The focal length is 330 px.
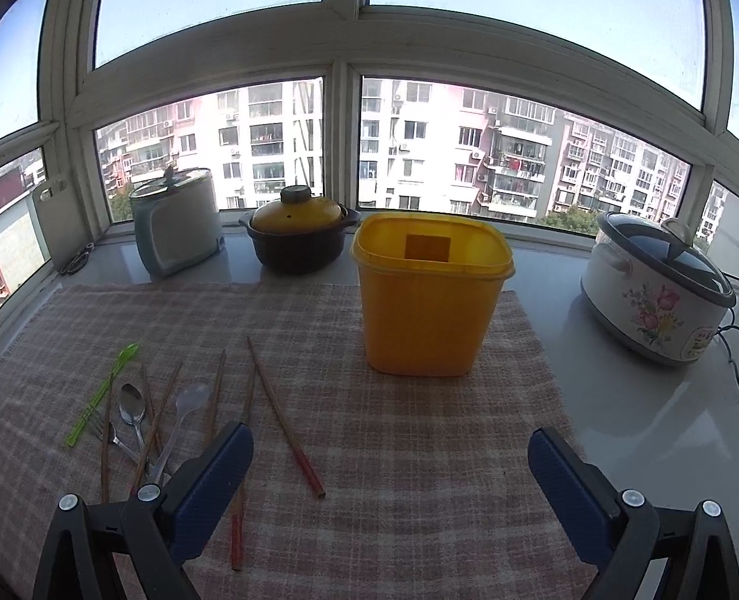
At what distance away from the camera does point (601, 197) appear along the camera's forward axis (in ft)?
2.009

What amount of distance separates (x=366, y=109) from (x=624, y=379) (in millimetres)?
622

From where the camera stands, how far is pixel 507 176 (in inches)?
24.46

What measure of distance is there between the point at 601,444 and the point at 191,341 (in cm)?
49.2

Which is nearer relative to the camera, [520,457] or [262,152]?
[520,457]

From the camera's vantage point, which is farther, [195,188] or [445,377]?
[195,188]

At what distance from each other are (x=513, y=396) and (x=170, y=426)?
361mm

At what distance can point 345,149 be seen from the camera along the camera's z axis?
57.9 cm

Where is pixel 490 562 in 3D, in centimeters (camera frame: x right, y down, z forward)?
(8.9, 19.5, 17.9)

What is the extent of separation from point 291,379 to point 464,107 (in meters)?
0.567

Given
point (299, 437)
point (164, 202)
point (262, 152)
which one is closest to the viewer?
point (299, 437)

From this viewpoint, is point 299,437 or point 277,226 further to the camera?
point 277,226

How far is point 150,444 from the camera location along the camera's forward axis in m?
0.251

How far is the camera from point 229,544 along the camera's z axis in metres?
0.189

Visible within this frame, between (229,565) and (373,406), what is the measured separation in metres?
0.201

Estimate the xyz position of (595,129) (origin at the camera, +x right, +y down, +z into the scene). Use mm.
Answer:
(474, -383, 523)

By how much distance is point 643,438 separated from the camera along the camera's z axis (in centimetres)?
25.5

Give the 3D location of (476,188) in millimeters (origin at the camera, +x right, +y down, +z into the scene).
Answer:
(220, -237, 645)

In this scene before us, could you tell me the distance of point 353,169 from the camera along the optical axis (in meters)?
0.615

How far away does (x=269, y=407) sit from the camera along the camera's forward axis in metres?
0.307

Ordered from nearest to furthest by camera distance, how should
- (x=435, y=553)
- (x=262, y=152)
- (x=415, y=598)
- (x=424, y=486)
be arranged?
(x=415, y=598) → (x=435, y=553) → (x=424, y=486) → (x=262, y=152)

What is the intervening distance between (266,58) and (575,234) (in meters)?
0.751

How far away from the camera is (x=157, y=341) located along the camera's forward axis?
378 millimetres
